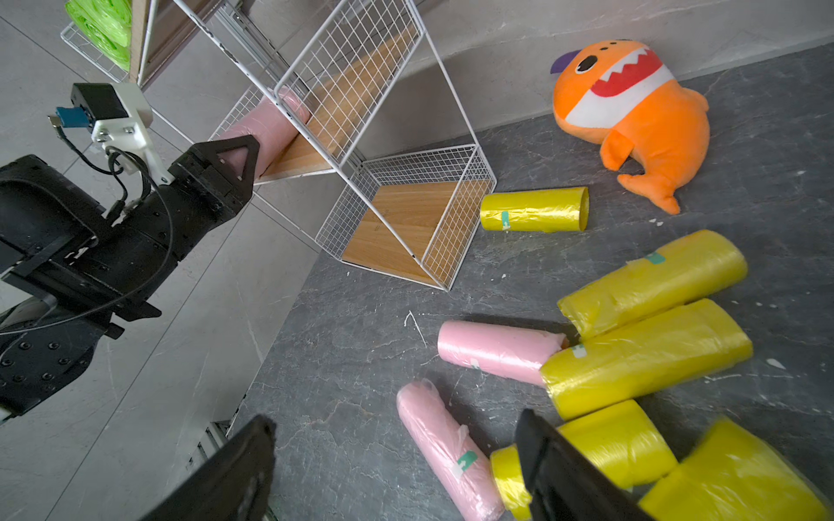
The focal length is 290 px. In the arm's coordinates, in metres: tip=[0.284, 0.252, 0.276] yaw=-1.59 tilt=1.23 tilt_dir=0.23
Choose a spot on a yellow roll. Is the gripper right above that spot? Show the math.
Yellow roll: at (699, 265)
Where the gripper would land: (568, 489)
Gap right in the image ≈ 0.157 m
Gap up in the image ≈ 0.137 m
Image right, in the arm's axes = (cos(yaw), sin(yaw)) = (cos(-1.59), sin(-1.59)) = (-0.019, -1.000)
Image up, in the arm's axes = (-sin(yaw), cos(yaw)) = (1.000, -0.019)
Move = gap right × image right + gap up × image up = 0.157 × (-0.019, -1.000) + 0.137 × (1.000, -0.019) = (0.134, -0.160) m
Target = tip + move = (0.284, 0.252) + (0.134, -0.160) = (0.418, 0.092) m
Length of the move = √(0.134² + (-0.160)²) = 0.209 m
Lined up (within 0.02 m)? 0.209 ≥ 0.02, so no
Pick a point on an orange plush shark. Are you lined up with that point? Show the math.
Orange plush shark: at (623, 105)
Where the gripper would land: (568, 489)
Gap right in the image ≈ 0.181 m
Gap up in the image ≈ 0.325 m
Image right, in the arm's axes = (cos(yaw), sin(yaw)) = (cos(-1.59), sin(-1.59)) = (-0.019, -1.000)
Image up, in the arm's axes = (-sin(yaw), cos(yaw)) = (1.000, -0.019)
Move = gap right × image right + gap up × image up = 0.181 × (-0.019, -1.000) + 0.325 × (1.000, -0.019) = (0.322, -0.187) m
Target = tip + move = (0.284, 0.252) + (0.322, -0.187) = (0.606, 0.065) m
Length of the move = √(0.322² + (-0.187)²) = 0.372 m
Lined up (within 0.02 m)? 0.372 ≥ 0.02, so no
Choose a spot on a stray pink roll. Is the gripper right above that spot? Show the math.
Stray pink roll: at (458, 462)
Where the gripper would land: (568, 489)
Gap right in the image ≈ -0.084 m
Gap up in the image ≈ 0.019 m
Image right, in the arm's axes = (cos(yaw), sin(yaw)) = (cos(-1.59), sin(-1.59)) = (-0.019, -1.000)
Image up, in the arm's axes = (-sin(yaw), cos(yaw)) = (1.000, -0.019)
Move = gap right × image right + gap up × image up = -0.084 × (-0.019, -1.000) + 0.019 × (1.000, -0.019) = (0.021, 0.084) m
Target = tip + move = (0.284, 0.252) + (0.021, 0.084) = (0.305, 0.336) m
Length of the move = √(0.021² + 0.084²) = 0.087 m
Lined up (within 0.02 m)? 0.087 ≥ 0.02, so no
